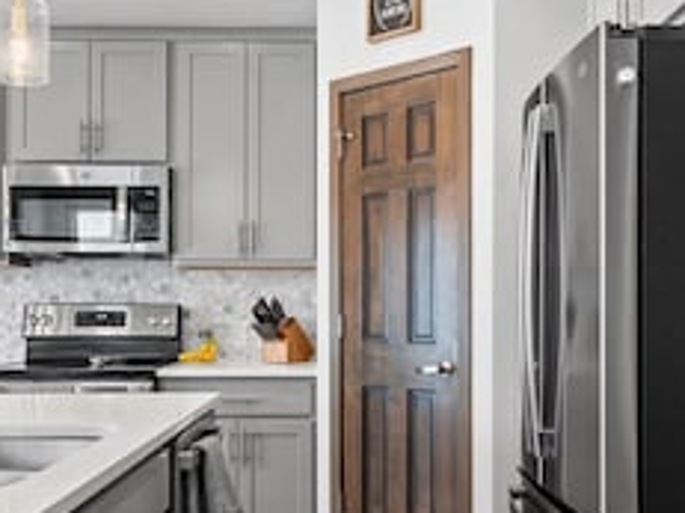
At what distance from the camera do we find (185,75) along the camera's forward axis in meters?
4.93

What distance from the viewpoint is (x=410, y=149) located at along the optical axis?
4.07m

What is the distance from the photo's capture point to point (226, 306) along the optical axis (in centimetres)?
518

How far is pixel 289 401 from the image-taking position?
454 cm

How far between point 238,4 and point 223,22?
120 mm

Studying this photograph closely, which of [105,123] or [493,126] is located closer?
[493,126]

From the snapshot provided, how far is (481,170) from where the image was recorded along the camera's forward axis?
3.77 meters

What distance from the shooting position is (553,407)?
2413 mm

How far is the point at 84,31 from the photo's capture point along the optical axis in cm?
491

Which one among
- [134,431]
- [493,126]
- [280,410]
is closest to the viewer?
[134,431]

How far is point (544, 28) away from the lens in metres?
3.80

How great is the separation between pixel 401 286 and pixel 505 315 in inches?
20.1

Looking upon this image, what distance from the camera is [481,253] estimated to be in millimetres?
3750

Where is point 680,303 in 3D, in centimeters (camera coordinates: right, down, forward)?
(70, 10, 211)

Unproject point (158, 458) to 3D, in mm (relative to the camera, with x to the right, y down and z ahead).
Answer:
(-420, 464, 2324)

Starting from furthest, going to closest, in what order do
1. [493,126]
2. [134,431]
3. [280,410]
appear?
[280,410]
[493,126]
[134,431]

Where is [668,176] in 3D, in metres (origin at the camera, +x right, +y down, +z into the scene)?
(0.68, -0.16, 2.13)

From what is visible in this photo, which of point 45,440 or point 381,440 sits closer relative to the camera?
point 45,440

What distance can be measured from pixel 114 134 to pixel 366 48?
1.35m

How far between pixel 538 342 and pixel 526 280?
0.54ft

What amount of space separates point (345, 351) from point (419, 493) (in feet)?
2.29

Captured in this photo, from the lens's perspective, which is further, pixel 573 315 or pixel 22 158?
pixel 22 158

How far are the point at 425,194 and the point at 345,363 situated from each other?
2.68ft
